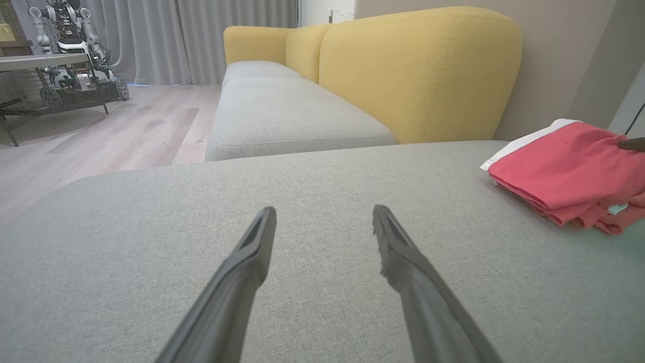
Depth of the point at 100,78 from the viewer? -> 213.3 centimeters from the camera.
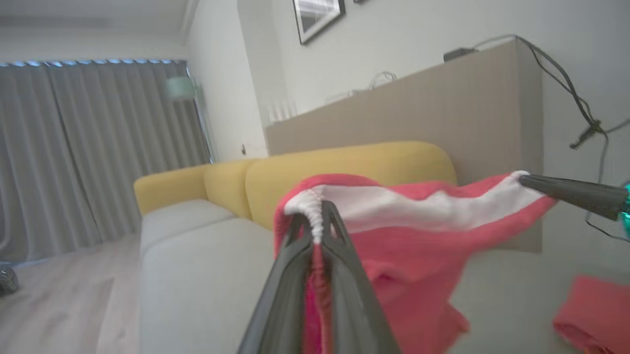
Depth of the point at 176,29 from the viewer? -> 302.0 centimeters from the camera.
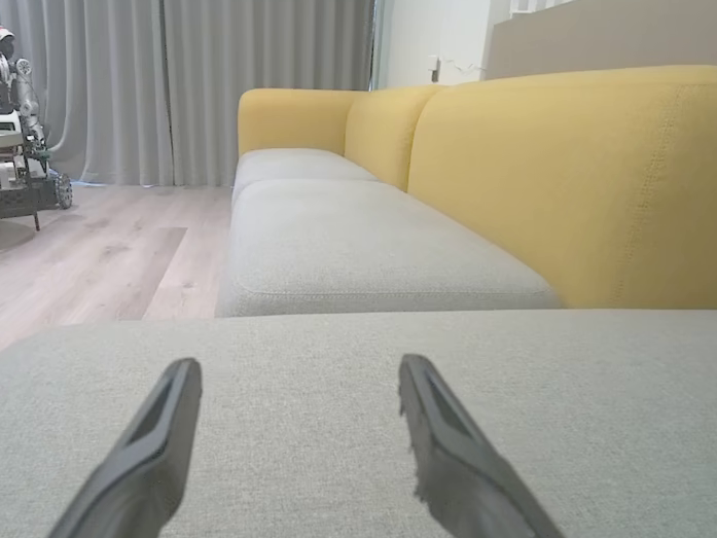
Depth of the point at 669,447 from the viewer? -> 37.6 centimeters from the camera.
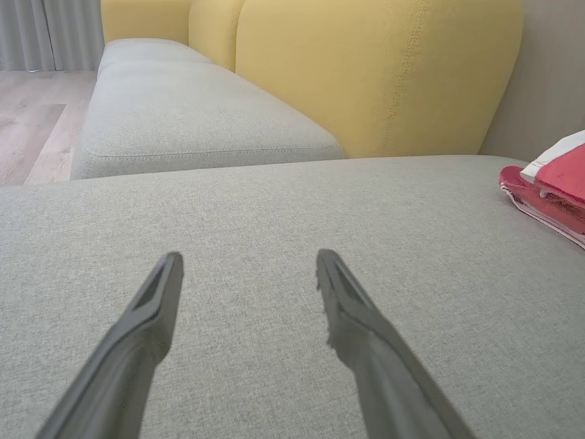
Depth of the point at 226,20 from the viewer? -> 153.9 centimeters from the camera.
